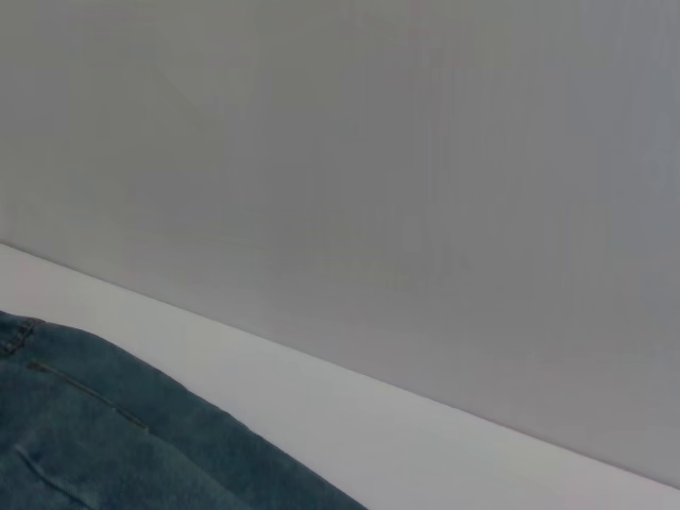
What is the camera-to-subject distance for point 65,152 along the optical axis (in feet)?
1.719

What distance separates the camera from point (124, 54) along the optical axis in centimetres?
44.8

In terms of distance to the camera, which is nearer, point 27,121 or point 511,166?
point 511,166

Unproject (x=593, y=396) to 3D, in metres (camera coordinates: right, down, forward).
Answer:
(0.139, 0.079, 0.366)

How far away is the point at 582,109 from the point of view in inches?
12.17

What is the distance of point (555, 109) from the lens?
31.5cm

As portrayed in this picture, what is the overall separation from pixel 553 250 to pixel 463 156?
69 mm

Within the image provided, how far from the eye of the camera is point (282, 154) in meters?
0.411

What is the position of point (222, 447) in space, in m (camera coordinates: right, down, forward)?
(-0.071, 0.109, 0.368)

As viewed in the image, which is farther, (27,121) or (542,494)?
(27,121)

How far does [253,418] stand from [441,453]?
0.117 m

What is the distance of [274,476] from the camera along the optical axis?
350mm

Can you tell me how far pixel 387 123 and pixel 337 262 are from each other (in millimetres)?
104

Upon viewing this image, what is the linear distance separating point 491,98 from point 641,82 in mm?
69

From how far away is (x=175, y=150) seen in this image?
459 millimetres

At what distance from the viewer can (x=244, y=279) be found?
1.561ft
